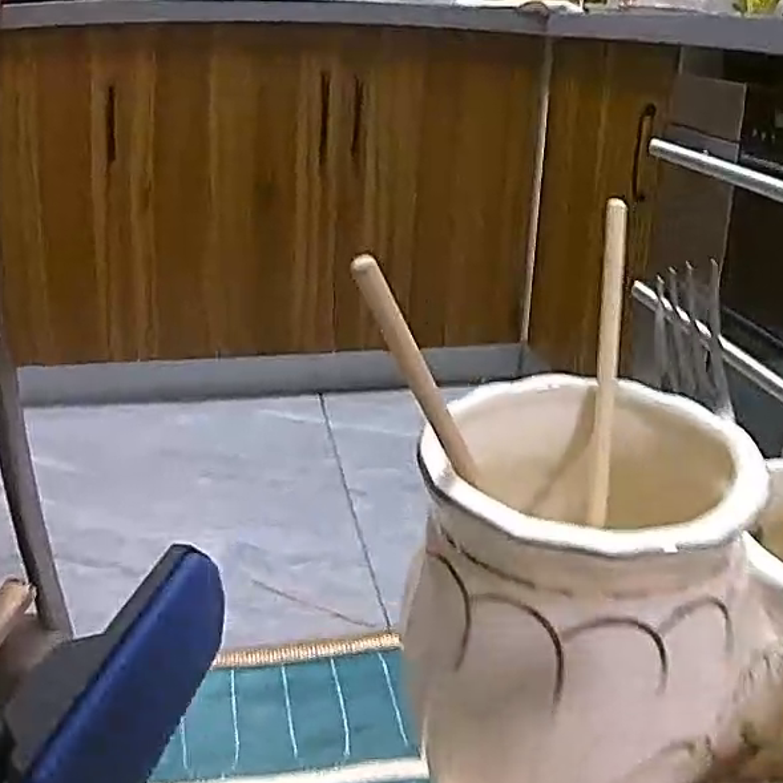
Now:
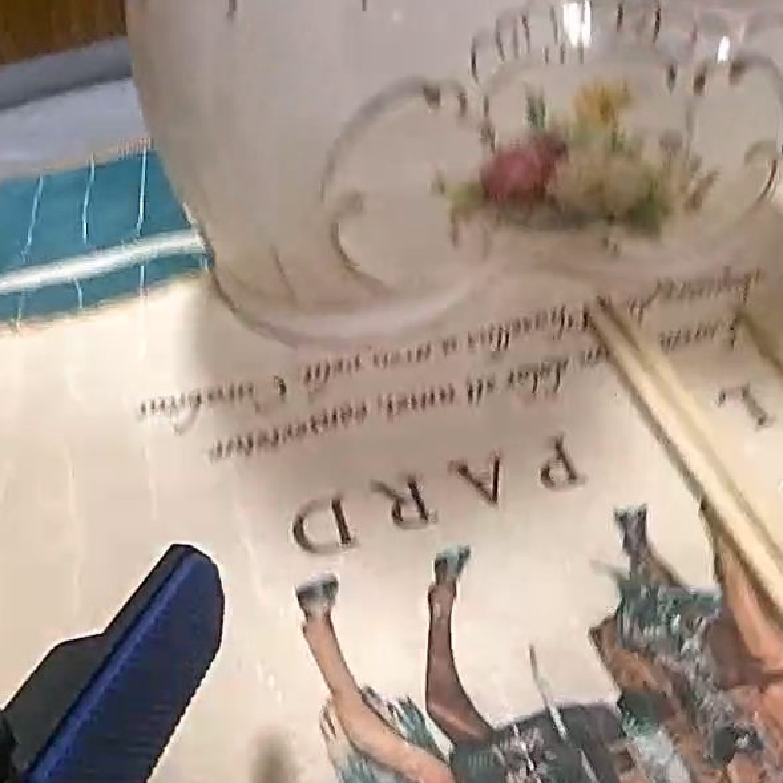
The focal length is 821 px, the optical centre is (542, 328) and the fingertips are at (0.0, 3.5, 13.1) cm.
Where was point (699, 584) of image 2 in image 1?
out of view
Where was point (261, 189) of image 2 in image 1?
out of view
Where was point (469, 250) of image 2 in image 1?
out of view
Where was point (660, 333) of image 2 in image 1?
out of view
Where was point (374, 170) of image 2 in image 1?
out of view
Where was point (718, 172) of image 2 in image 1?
out of view
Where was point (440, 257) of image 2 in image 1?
out of view
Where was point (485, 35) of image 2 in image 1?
[728, 696]
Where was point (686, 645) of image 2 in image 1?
out of view
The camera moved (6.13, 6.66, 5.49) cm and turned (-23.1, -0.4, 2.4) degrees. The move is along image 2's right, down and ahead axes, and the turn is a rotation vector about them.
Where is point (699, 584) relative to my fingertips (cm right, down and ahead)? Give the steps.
Same point in image 1: out of view, so can't triangulate
Depth by eye ≈ 15.3 cm
Right of the camera ≈ 3.1 cm
Down from the camera ≈ 5.0 cm
From the fingertips = (right, down, depth) - fingertips = (3.1, 5.0, 15.3) - (0.0, 3.5, 13.1) = (3.1, 1.5, 2.2) cm
Would the fingertips close on that exact spot? no
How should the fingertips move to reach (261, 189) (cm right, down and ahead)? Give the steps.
Same point in image 1: out of view, so can't triangulate
Depth by eye ≈ 15.6 cm
Right of the camera ≈ -5.6 cm
Down from the camera ≈ -2.8 cm
From the fingertips = (right, down, depth) - fingertips = (-5.6, -2.8, 15.6) - (0.0, 3.5, 13.1) = (-5.6, -6.3, 2.5) cm
Would the fingertips close on that exact spot? no
